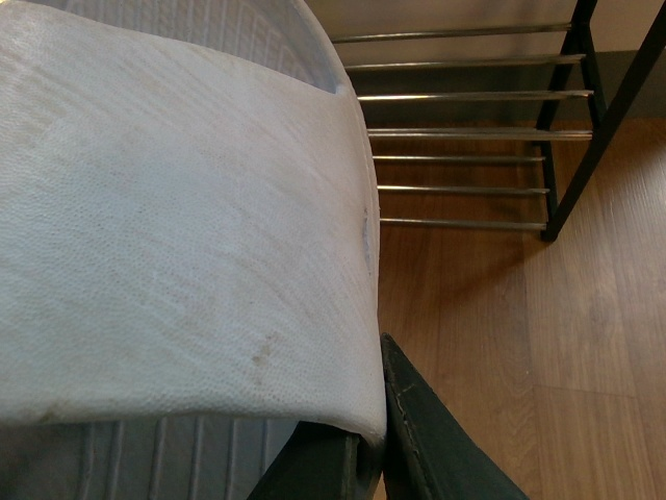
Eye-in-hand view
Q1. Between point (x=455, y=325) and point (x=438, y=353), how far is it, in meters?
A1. Close to 0.046 meters.

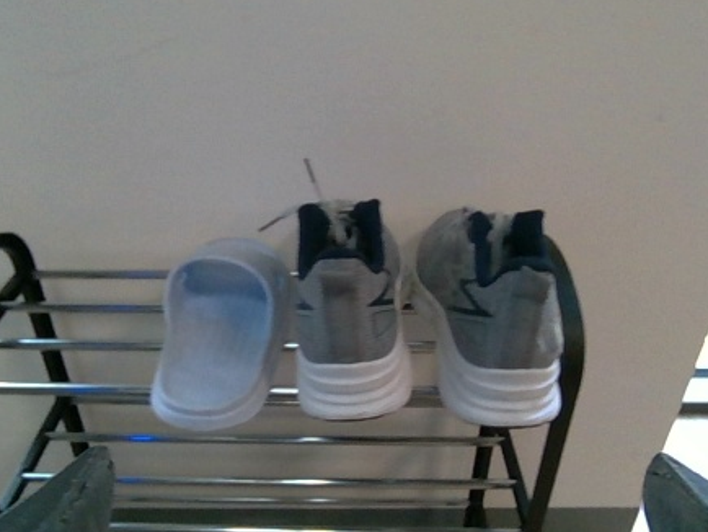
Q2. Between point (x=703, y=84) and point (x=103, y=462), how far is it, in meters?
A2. Close to 0.583 meters.

